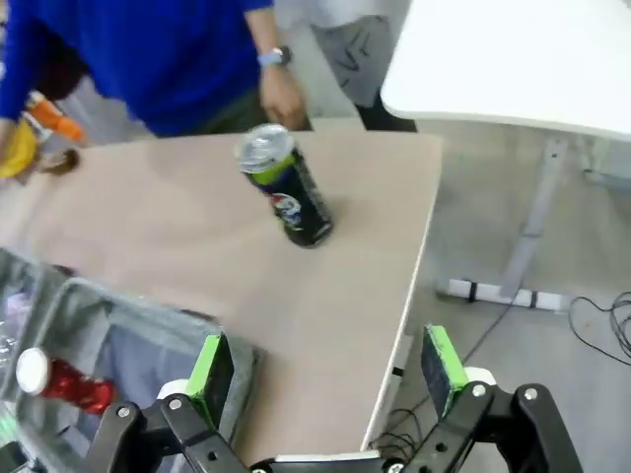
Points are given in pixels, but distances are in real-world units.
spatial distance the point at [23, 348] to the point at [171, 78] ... 54.0cm
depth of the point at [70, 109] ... 176.0cm
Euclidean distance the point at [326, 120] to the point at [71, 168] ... 141.8cm
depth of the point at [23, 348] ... 35.4cm
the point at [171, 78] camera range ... 60.4cm
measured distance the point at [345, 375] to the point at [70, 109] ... 234.5cm
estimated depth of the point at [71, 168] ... 76.5cm
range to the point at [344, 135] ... 47.1cm
